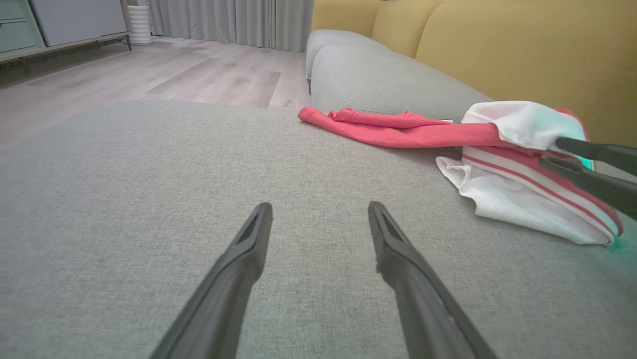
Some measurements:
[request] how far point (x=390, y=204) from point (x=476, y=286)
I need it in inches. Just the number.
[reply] 3.3
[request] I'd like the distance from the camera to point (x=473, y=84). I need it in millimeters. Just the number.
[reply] 954
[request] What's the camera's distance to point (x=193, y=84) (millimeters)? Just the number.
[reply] 1619
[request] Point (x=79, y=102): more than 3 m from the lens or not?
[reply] No.
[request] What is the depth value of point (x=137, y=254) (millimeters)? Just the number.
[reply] 152
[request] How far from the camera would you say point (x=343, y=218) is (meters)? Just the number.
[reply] 0.193
